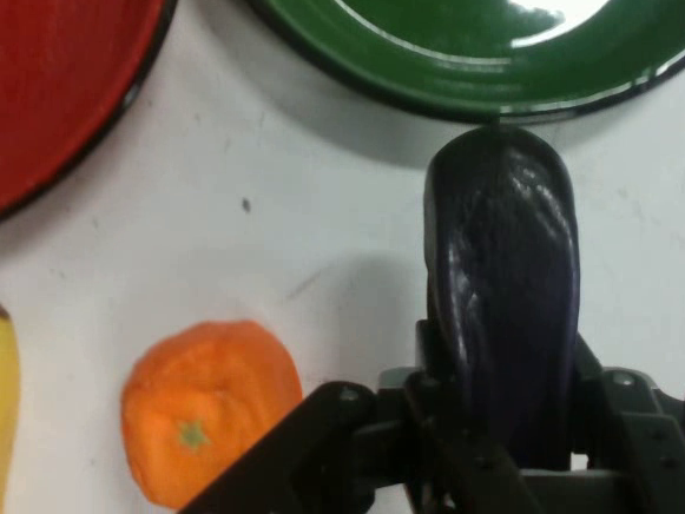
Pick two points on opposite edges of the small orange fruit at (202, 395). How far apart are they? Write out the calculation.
True size: about 6.0 cm
Edges: (129, 462), (271, 333)
Size in pixels = sqrt((271 - 129)^2 + (462 - 333)^2) = 192 px
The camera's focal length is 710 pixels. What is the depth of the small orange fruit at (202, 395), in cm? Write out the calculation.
Depth = focal length * true size / size in pixels = 710 * 6.0 / 192 = 22.2 cm
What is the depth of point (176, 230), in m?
0.265
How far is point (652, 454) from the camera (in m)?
0.104
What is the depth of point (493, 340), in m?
0.152
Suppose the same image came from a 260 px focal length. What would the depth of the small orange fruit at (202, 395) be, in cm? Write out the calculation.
Depth = focal length * true size / size in pixels = 260 * 6.0 / 192 = 8.1 cm
